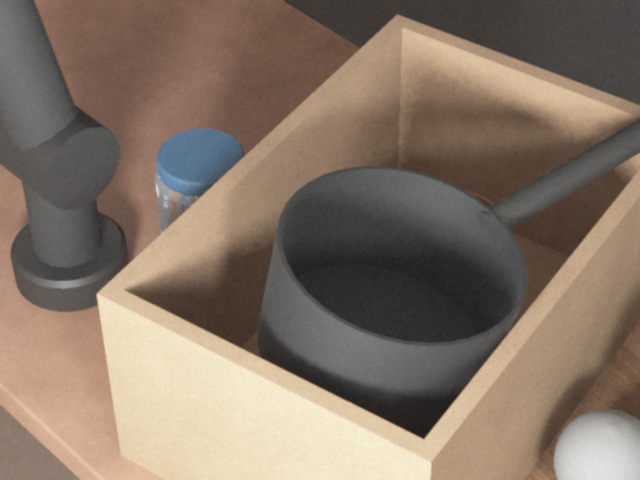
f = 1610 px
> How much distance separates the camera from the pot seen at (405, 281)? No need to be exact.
1175 mm
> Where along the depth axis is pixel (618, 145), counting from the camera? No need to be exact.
1157 mm
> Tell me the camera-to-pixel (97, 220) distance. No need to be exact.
1282 mm
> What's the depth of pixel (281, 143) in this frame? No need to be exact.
1188 mm
